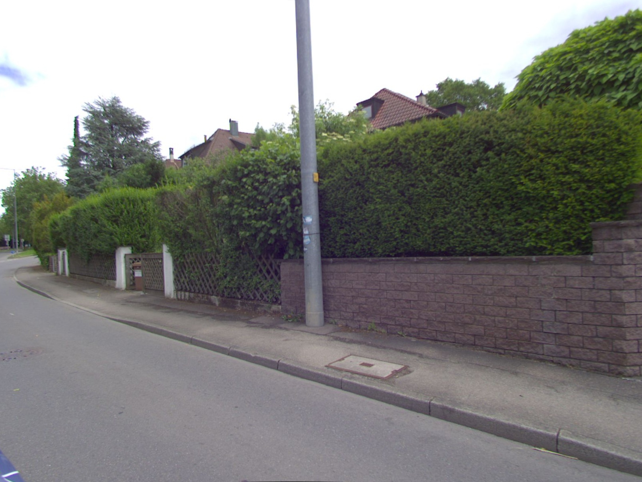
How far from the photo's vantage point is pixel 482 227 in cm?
546

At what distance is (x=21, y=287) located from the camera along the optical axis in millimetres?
14609

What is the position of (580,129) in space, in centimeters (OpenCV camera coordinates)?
(297, -124, 480)

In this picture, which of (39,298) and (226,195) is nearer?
(226,195)

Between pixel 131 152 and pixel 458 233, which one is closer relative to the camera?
pixel 458 233

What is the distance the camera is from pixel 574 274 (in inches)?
182

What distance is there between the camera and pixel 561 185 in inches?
193

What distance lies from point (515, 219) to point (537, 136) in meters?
1.00

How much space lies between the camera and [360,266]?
6.41 m

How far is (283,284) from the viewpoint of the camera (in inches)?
298

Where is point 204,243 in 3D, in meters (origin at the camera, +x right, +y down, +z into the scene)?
(-2.78, 0.05, 9.41)

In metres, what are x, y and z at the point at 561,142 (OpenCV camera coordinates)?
(2.82, -1.13, 4.90)

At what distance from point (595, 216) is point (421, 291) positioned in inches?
85.7

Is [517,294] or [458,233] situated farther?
[458,233]

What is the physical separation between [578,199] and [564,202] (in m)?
0.14

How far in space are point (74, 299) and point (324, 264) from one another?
794cm

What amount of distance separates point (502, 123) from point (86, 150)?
134 feet

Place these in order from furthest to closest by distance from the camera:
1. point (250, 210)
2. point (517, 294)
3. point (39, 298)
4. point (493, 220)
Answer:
1. point (39, 298)
2. point (250, 210)
3. point (493, 220)
4. point (517, 294)

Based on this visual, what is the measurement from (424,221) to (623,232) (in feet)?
7.37

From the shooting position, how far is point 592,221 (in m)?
4.83

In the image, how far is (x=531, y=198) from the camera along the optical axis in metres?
5.31

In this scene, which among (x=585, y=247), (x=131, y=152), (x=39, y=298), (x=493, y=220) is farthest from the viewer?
(x=131, y=152)

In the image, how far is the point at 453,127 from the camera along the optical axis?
18.2ft
